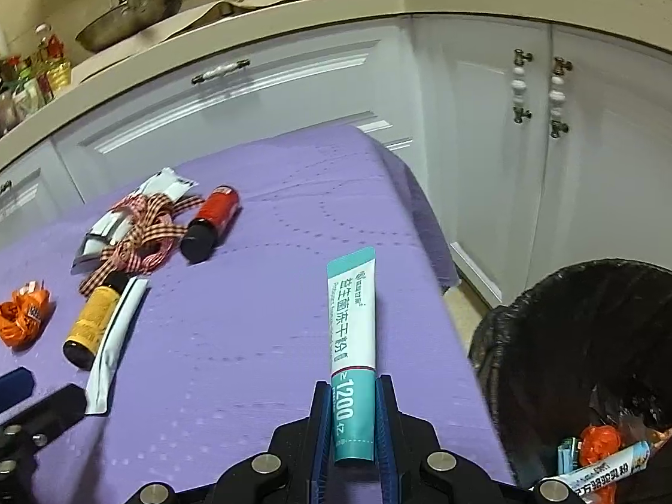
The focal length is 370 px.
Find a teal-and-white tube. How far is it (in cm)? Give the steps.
Position in the image: (349, 328)
Edge pixels: (330, 356), (376, 355)
Apparent size = √((376 - 330)² + (356 - 355)²) = 46 px
Real size ≈ 1.6 cm
Depth = focal length × real size / apparent size = 370 × 1.6 / 46 = 12.9 cm
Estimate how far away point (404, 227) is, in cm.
21.7
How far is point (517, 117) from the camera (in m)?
0.452
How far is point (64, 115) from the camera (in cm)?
48.5
